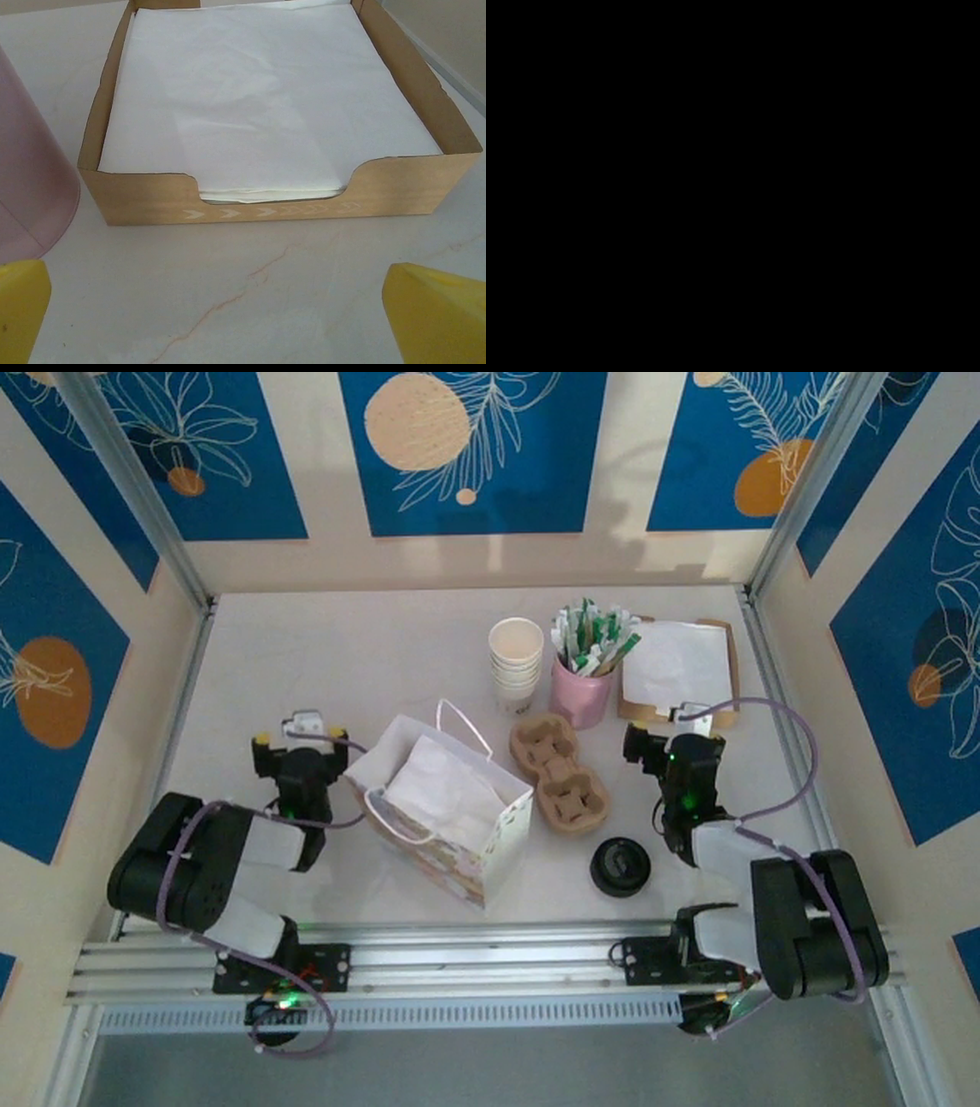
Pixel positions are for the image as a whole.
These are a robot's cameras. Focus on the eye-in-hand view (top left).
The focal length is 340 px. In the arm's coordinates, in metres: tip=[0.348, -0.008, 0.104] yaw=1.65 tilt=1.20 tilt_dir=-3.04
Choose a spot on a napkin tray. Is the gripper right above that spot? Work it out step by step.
Napkin tray: at (145, 197)
Where the gripper would land: (223, 354)
Gap right in the picture ≈ -0.041 m
Gap up in the picture ≈ 0.069 m
Picture right, in the arm's axes = (cos(yaw), sin(yaw)) = (cos(1.65), sin(1.65)) = (-0.079, 0.997)
Picture up, in the arm's axes = (-sin(yaw), cos(yaw)) = (-0.997, -0.079)
Move = gap right * picture right + gap up * picture up = -0.041 * (-0.079, 0.997) + 0.069 * (-0.997, -0.079) = (-0.066, -0.046) m
Goal = tip + move = (0.348, -0.008) + (-0.066, -0.046) = (0.282, -0.054) m
Length of the move = sqrt((-0.066)^2 + (-0.046)^2) = 0.080 m
Lined up (within 0.02 m)? 0.080 >= 0.02, so no
